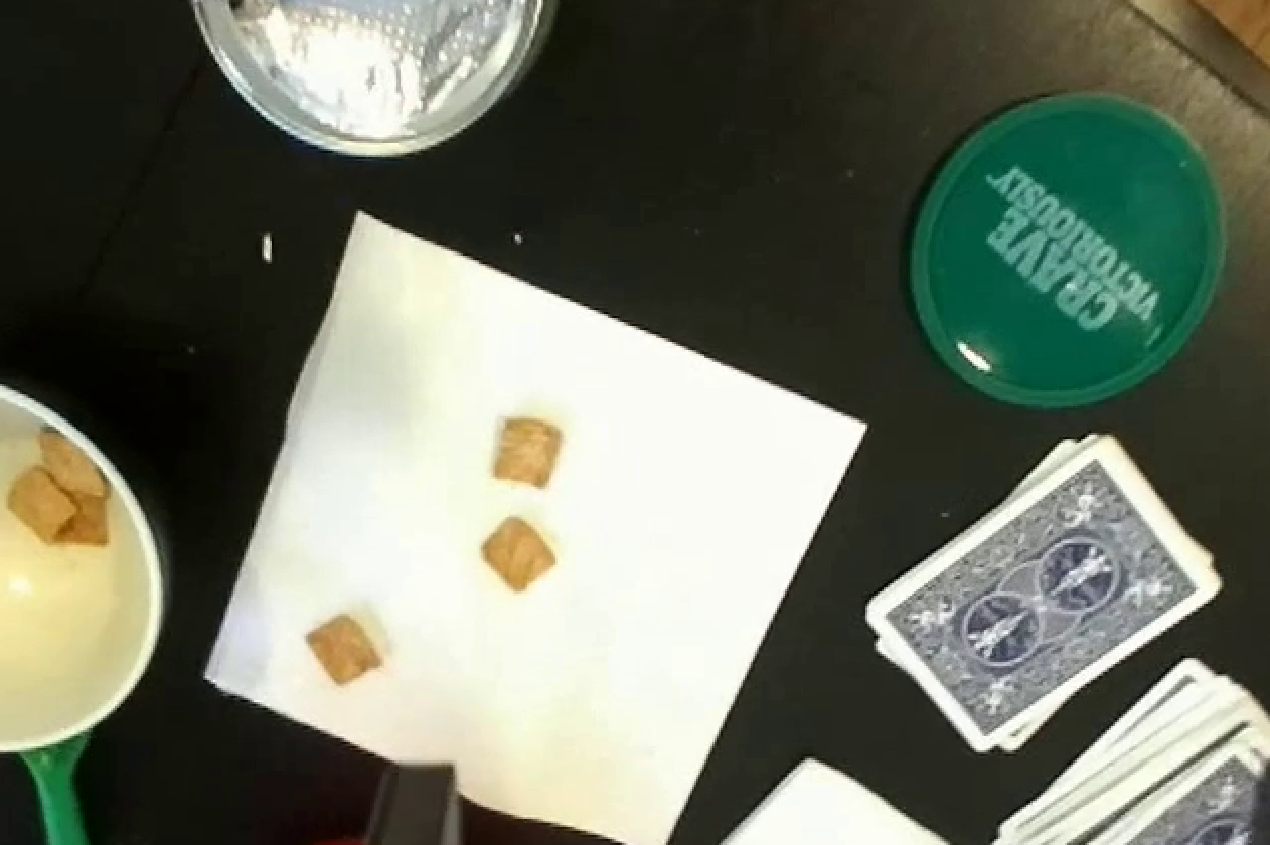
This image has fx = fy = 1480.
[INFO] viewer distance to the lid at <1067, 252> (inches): 17
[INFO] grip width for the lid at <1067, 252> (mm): 89
